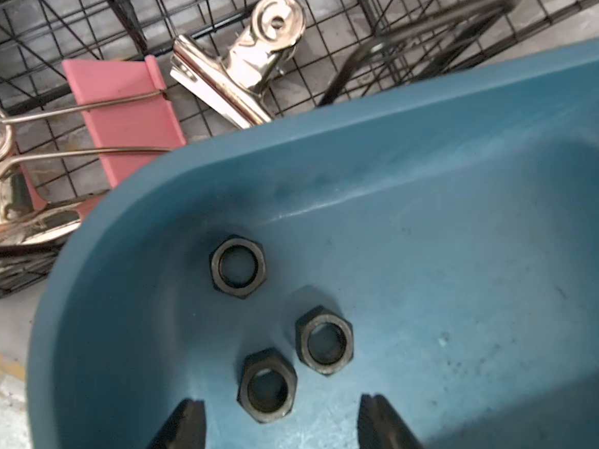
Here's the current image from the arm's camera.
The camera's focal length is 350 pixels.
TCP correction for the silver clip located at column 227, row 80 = Left: 0.02m / up: 0.07m.
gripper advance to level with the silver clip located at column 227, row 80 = 0.07m.
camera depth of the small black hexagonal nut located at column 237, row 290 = 0.13m.
